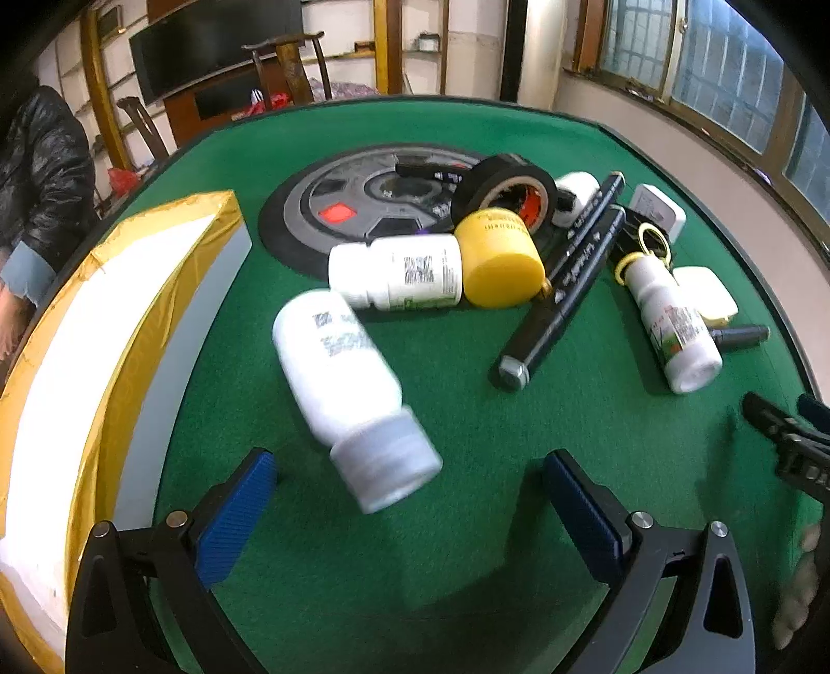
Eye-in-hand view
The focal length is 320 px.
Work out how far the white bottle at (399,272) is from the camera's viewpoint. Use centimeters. The camera is 12.4 centimeters from the white bottle at (399,272).
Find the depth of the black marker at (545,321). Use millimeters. Maybe 120 millimeters.
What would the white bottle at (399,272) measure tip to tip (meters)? Somewhere around 0.054 meters.
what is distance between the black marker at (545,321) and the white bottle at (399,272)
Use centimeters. Best guess: 6.2 centimeters.
